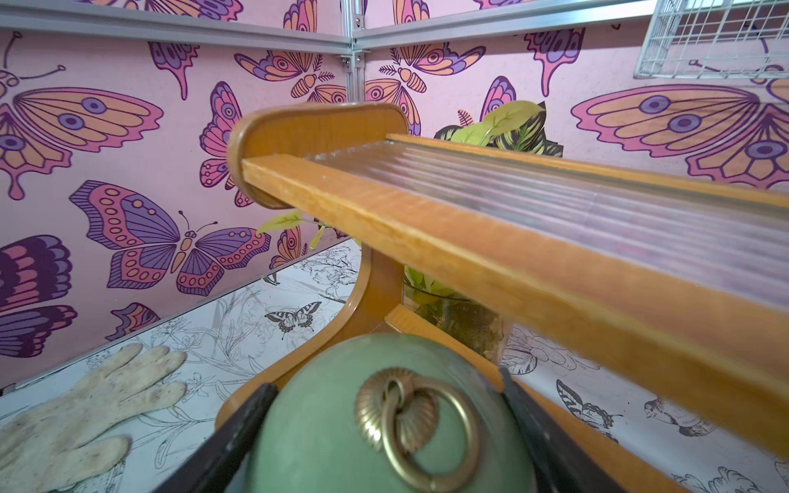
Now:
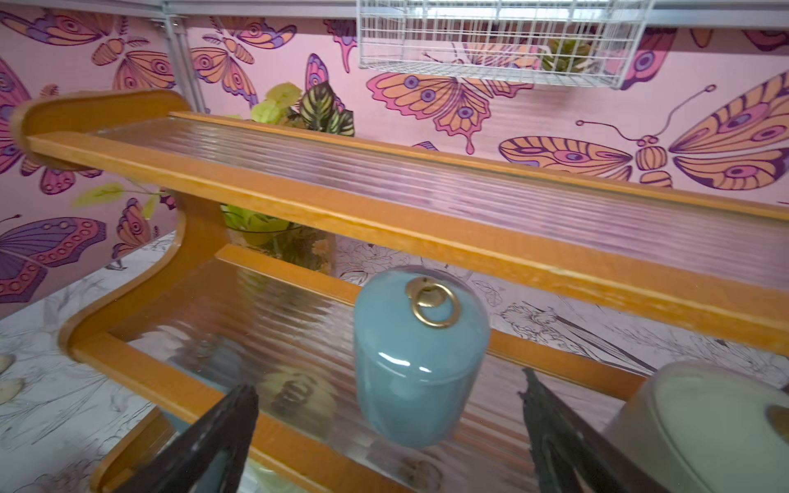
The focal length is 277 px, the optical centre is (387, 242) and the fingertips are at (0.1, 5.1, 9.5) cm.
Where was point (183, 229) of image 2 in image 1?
[365, 285]
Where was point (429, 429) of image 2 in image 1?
out of view
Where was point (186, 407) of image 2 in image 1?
out of view
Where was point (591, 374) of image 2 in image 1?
out of view
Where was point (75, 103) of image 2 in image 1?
[300, 117]
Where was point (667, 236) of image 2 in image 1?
out of view
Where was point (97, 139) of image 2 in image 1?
[314, 165]
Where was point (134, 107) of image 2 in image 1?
[356, 126]
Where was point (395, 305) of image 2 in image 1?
out of view
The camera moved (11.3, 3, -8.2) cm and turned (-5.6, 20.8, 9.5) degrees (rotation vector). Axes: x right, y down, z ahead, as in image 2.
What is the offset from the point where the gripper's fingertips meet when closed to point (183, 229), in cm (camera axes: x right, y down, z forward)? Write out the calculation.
Match in image 1: (365, 285)
Lens distortion: small
With the camera's turn undone = (365, 285) rotated by (5.6, -20.8, -9.5) degrees = (263, 272)
Parallax in x = 263 − 183 = 80 px
Pixels from centre = 263 − 387 = -124 px
Depth = (focal length × move right − pixels from centre × move ahead) / parallax = (277 × 11.3 − (-124) × (-8.2)) / 80 = (3130.1 − 1016.8) / 80 = 2113.3 / 80 = 26.4 cm
Right of the camera = (x − centre x) × depth / focal length = (183 − 387) × 26.4 / 277 = -19.4 cm
Down from the camera = (y − centre y) × depth / focal length = (229 − 242) × 26.4 / 277 = -1.2 cm
From the fingertips = (right, down, depth) − fingertips = (-19.4, -1.2, 26.4) − (0.1, 5.1, 9.5) = (-19.5, -6.3, 16.9) cm
Between the fingers? no
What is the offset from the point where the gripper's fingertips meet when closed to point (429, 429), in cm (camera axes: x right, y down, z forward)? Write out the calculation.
Match in image 1: out of view, so can't triangulate
Estimated depth ≈ 16.3 cm
Right of the camera ≈ 2.5 cm
Down from the camera ≈ 10.3 cm
From the fingertips = (right, down, depth) − fingertips = (2.5, 10.3, 16.3) − (0.1, 5.1, 9.5) = (2.4, 5.2, 6.8) cm
Between the fingers? no
